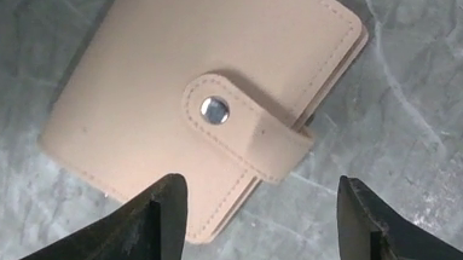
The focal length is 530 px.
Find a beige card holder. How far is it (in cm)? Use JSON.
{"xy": [224, 48], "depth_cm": 17.6}
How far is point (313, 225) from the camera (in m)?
0.206
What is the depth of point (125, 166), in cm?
19.1
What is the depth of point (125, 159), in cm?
19.0
